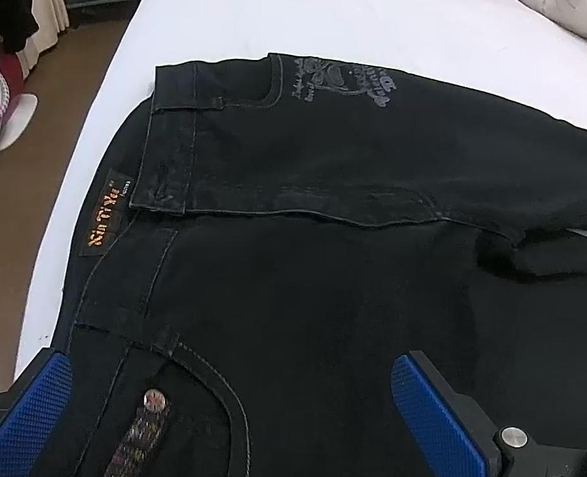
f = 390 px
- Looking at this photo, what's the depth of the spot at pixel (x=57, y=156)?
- Approx. 100.2 cm.
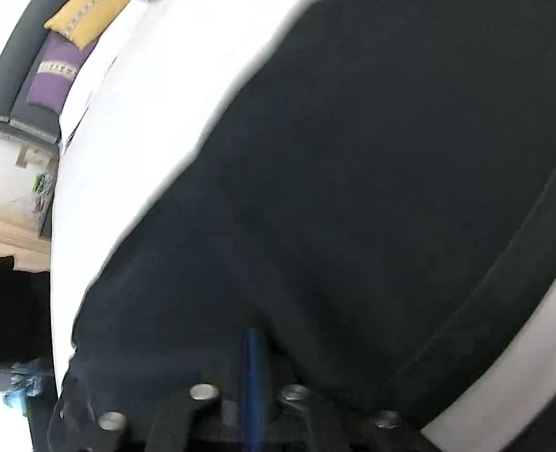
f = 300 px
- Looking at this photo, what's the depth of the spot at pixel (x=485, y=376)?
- Approx. 8.9 cm.
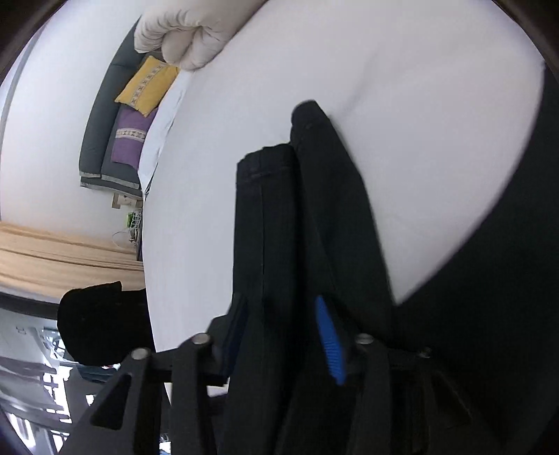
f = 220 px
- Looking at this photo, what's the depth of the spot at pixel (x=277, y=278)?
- Approx. 13.1 cm.
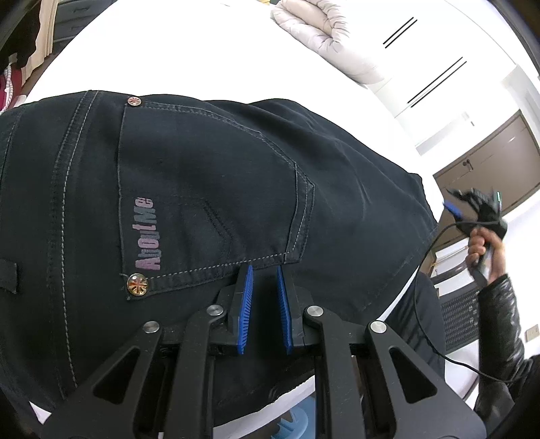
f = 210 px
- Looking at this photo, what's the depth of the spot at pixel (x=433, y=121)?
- Approx. 139.9 cm.
